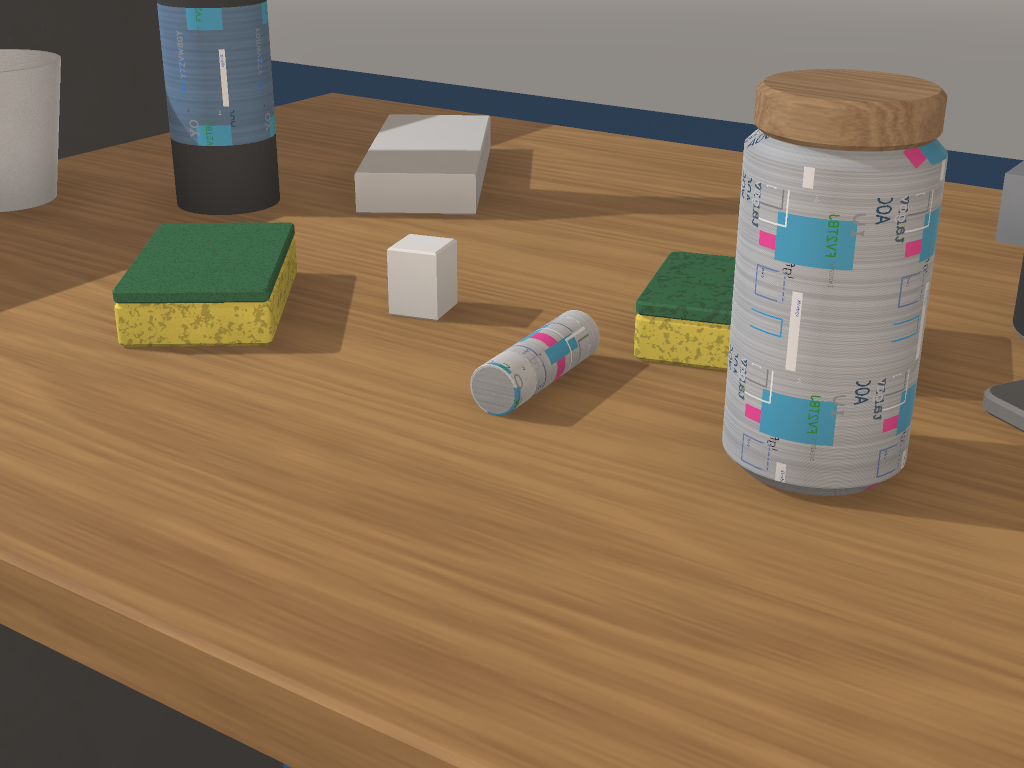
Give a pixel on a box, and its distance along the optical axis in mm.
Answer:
[425, 165], 768 mm

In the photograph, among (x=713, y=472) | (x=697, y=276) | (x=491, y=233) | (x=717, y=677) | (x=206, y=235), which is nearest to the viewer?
(x=717, y=677)

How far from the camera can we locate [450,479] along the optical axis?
0.458m

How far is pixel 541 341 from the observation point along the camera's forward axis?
0.522m

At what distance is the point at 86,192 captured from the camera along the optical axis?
2.628 feet

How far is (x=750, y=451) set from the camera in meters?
0.450

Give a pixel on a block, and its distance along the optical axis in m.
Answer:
(422, 276), 0.594 m

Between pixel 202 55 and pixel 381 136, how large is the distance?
0.146 m

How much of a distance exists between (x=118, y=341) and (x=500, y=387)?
7.09 inches

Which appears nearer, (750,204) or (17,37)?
(750,204)

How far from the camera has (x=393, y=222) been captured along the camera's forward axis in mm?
745

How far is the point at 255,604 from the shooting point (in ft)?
1.265

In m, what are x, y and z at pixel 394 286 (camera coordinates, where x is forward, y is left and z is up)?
(0.600, 0.053, 0.044)

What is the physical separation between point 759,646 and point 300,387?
9.28 inches

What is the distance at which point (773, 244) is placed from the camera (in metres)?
0.419

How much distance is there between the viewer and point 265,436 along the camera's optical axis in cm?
48.9

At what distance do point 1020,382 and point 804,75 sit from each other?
0.167m

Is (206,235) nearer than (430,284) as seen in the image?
No

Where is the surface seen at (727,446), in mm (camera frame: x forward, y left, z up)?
(463, -76, -22)
